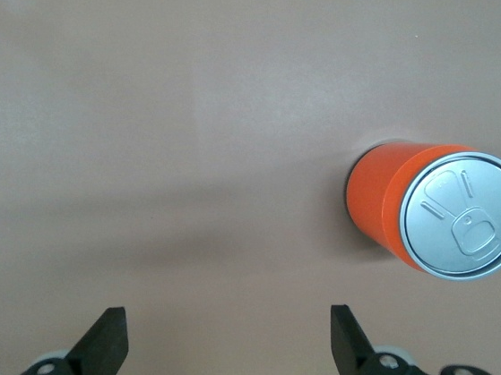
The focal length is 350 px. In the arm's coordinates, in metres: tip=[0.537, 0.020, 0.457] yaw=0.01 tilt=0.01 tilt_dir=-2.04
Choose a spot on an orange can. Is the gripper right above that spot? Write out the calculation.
Orange can: pixel (445, 206)
Going straight down, the gripper lands at: (244, 186)
Error right in the picture ≈ 0.260 m
Error up in the picture ≈ -0.005 m
Picture right, in the arm's axes = (cos(yaw), sin(yaw)) = (cos(0.01), sin(0.01)) = (1.000, 0.010)
Picture up, in the arm's axes = (-sin(yaw), cos(yaw)) = (-0.010, 1.000)
Move = error right · picture right + error up · picture up = 0.260 · (1.000, 0.010) + (-0.005) · (-0.010, 1.000) = (0.260, -0.002) m
New position = tip + move = (0.537, 0.020) + (0.260, -0.002) = (0.797, 0.018) m
Distance to move = √(0.260² + (-0.002)²) = 0.260 m
Lined up (within 0.02 m)? 0.260 ≥ 0.02, so no
